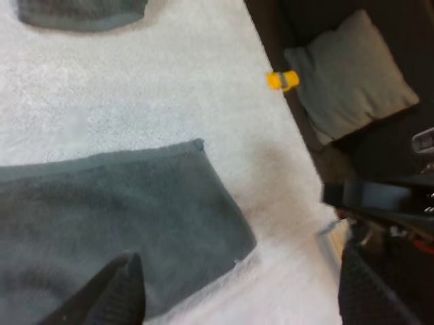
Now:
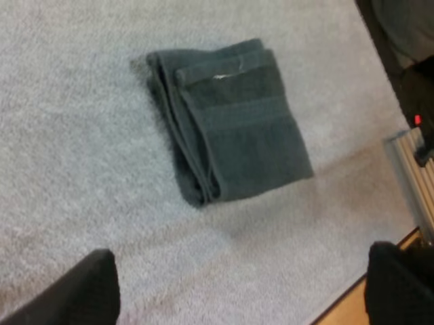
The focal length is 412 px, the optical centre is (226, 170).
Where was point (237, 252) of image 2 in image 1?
out of view
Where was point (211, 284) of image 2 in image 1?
out of view
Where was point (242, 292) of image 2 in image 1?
out of view
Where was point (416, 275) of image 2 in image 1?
on the gripper
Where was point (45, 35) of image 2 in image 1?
out of view
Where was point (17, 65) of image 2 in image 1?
out of view
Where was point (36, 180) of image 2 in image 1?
out of view
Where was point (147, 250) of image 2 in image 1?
out of view
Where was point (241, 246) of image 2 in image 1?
out of view
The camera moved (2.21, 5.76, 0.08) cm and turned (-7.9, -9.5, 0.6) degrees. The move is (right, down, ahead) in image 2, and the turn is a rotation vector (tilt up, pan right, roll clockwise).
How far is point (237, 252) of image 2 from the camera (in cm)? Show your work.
Same point in image 1: out of view, so can't triangulate
Estimated depth ~ 36.8 cm
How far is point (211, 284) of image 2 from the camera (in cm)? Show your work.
Same point in image 1: out of view, so can't triangulate
Estimated depth ~ 34.3 cm
